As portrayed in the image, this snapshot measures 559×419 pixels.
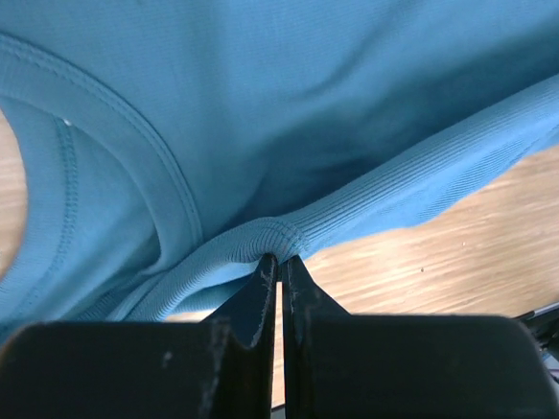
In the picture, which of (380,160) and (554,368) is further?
(554,368)

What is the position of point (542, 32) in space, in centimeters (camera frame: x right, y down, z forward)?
(14.3, -9.7, 19.8)

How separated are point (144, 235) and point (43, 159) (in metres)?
0.055

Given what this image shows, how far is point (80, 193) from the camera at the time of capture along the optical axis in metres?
0.163

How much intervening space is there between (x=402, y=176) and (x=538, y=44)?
124 mm

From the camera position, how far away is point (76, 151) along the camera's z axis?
153 millimetres

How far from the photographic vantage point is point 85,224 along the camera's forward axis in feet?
0.559

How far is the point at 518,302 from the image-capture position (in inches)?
15.61

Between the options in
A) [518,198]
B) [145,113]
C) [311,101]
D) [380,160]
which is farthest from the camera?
[518,198]

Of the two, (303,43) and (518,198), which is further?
(518,198)

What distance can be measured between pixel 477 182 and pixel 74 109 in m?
0.222

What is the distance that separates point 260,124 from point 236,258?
0.062m

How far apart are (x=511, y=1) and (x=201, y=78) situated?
15.8 centimetres

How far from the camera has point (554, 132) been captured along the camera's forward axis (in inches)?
9.37

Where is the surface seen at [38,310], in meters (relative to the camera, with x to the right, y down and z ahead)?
(-0.119, 0.050, 0.188)

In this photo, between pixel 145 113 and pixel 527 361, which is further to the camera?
pixel 145 113

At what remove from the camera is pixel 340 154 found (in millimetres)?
199

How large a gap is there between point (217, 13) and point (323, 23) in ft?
0.147

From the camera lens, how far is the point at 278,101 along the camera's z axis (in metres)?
0.171

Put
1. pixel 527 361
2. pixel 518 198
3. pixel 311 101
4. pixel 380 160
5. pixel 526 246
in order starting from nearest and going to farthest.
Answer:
pixel 527 361, pixel 311 101, pixel 380 160, pixel 518 198, pixel 526 246

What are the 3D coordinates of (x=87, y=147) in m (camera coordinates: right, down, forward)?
(-0.078, -0.025, 0.154)

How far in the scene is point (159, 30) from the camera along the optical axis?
139mm

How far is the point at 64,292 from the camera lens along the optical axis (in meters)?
0.187
